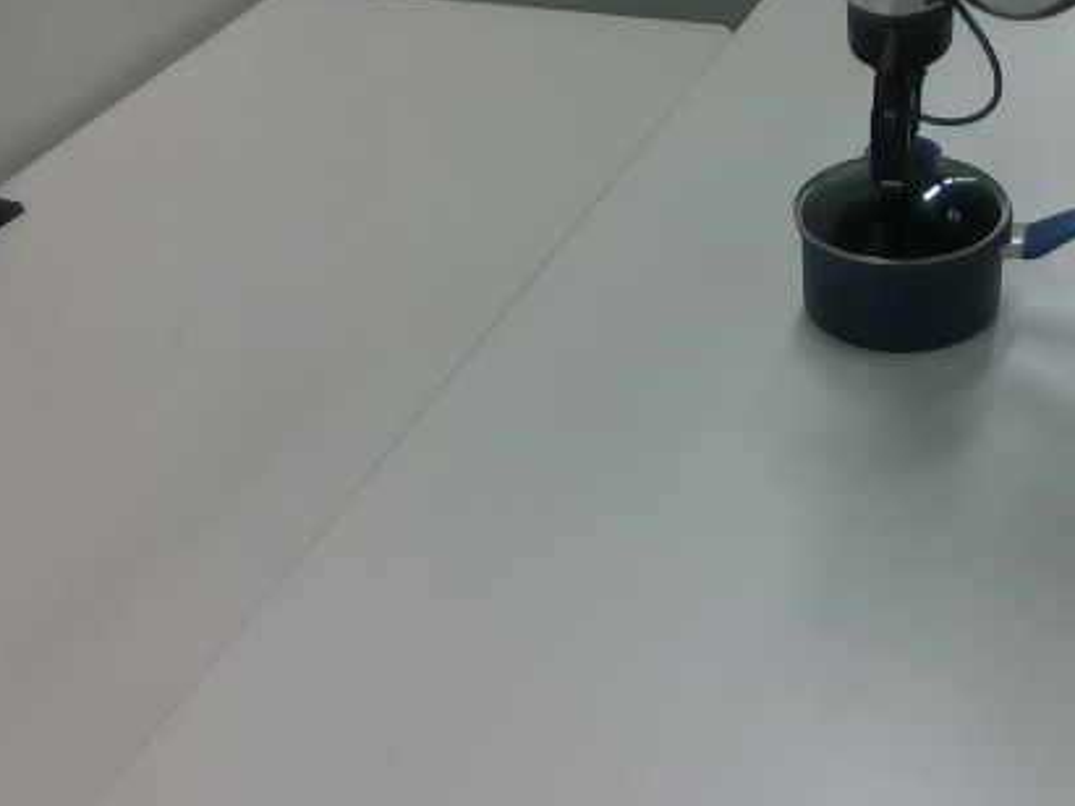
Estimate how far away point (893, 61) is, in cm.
111.4
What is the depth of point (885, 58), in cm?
111.5
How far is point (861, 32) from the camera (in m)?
1.111
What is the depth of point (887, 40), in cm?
110.2
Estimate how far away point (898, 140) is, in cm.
112.8
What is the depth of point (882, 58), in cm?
111.6
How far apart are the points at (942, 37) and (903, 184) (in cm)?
12.2
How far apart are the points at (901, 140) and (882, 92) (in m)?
0.038
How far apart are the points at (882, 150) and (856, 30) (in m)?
0.086
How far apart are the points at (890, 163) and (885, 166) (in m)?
0.005
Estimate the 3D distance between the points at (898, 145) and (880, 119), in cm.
2.5
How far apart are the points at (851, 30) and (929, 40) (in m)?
0.056
